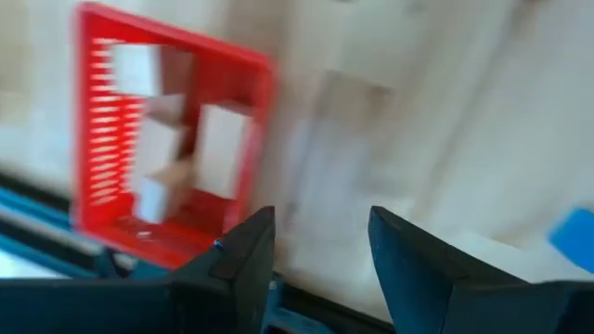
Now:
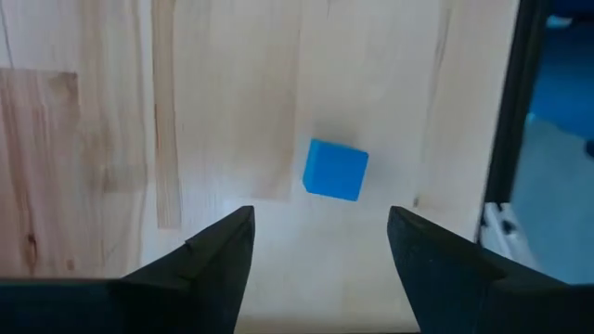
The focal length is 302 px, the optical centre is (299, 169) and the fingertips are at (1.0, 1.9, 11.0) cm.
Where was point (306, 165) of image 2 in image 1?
[556, 232]
